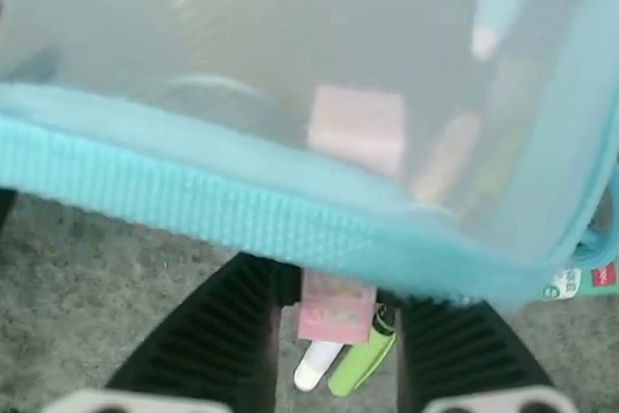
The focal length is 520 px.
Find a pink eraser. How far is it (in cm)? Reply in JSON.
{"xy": [338, 306], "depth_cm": 12.5}
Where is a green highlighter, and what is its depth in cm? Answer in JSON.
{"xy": [363, 358], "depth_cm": 22.7}
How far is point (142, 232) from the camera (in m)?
0.211
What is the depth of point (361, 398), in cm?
24.4
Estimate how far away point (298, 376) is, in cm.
23.5
